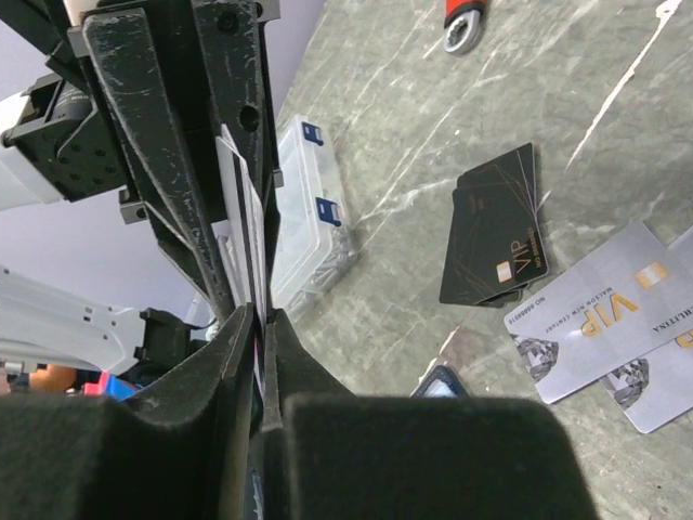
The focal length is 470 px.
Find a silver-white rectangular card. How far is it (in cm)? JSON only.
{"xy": [626, 300], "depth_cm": 21.4}
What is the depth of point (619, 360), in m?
0.210
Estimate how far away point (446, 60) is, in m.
0.380
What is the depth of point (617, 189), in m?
0.232
